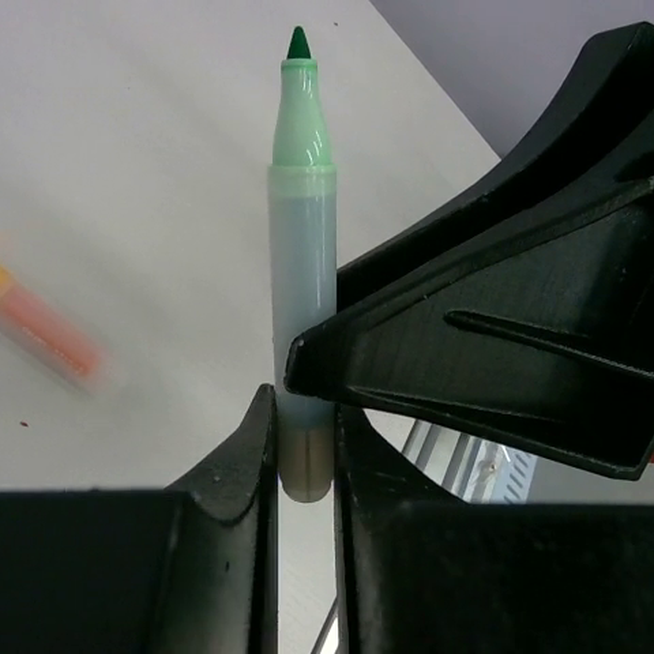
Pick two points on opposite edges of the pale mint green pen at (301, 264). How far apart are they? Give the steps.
Actual size ≈ 1.4 cm
Edge pixels: (271, 264), (335, 264)
Size in pixels = 335 - 271 = 64 px
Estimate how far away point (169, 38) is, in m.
0.401
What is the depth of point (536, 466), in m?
0.483
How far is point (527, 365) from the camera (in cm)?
11.9
